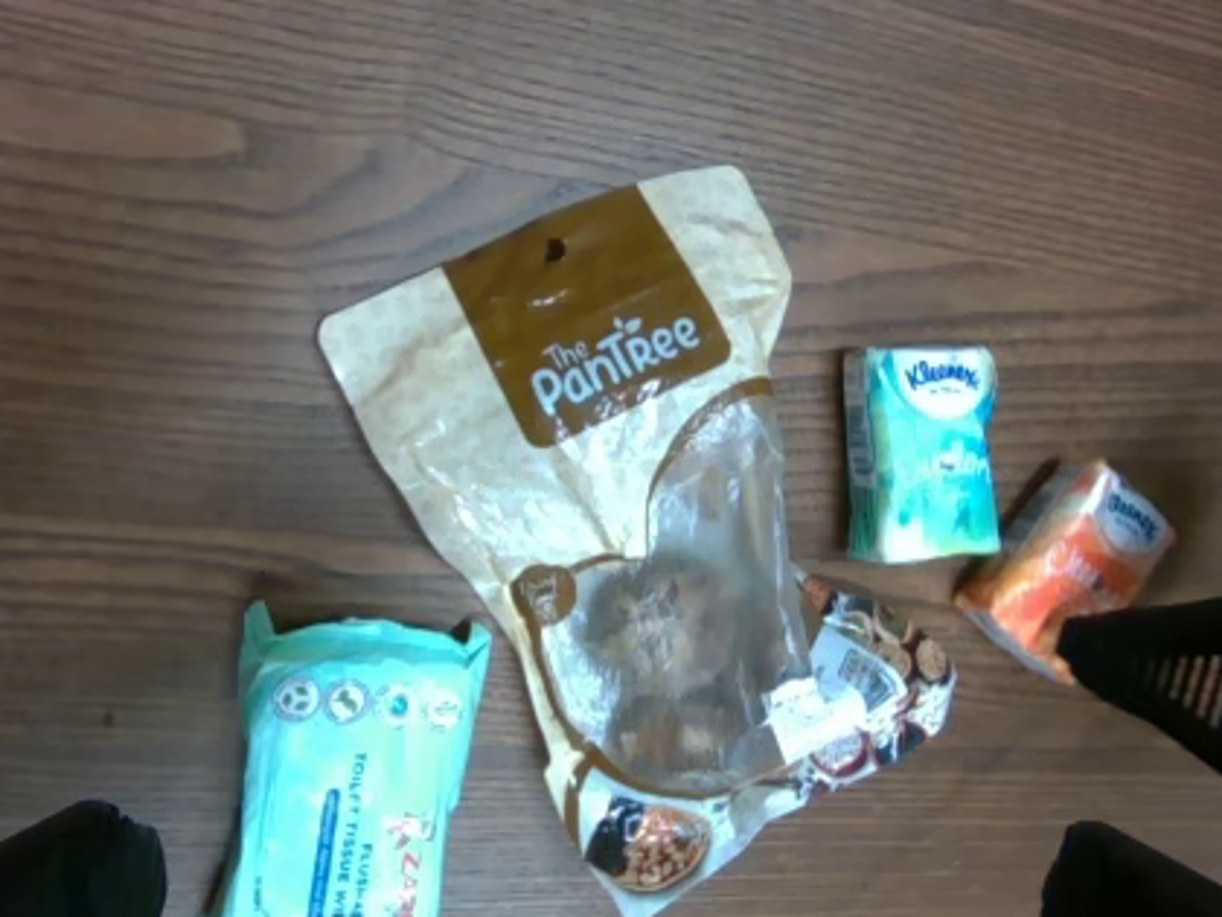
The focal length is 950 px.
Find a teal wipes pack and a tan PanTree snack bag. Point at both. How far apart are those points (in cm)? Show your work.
Teal wipes pack: at (362, 688), depth ≈ 29.3 cm
Tan PanTree snack bag: at (554, 379), depth ≈ 28.5 cm
Gap across the image ≈ 11.2 cm
Depth gap = 29.3 − 28.5 = 0.8 cm
Straight-line distance = √(gap across the image² + depth gap²) = √(11.2² + 0.8²) = 11.2 cm
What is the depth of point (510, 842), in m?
0.338
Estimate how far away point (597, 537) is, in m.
0.307
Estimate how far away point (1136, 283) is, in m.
0.379
